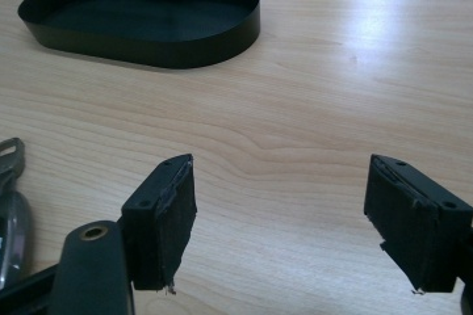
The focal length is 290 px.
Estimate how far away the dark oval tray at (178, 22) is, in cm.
32.5
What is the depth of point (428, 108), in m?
0.23
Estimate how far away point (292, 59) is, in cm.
28.4
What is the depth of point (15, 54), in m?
0.32
